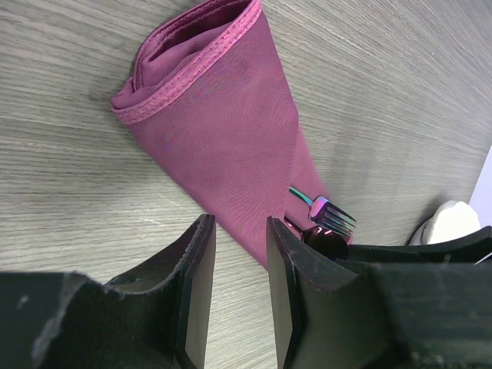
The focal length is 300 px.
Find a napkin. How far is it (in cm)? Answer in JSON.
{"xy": [205, 103], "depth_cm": 14.9}
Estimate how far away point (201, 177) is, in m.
0.173
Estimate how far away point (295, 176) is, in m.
0.226
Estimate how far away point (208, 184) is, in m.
0.177
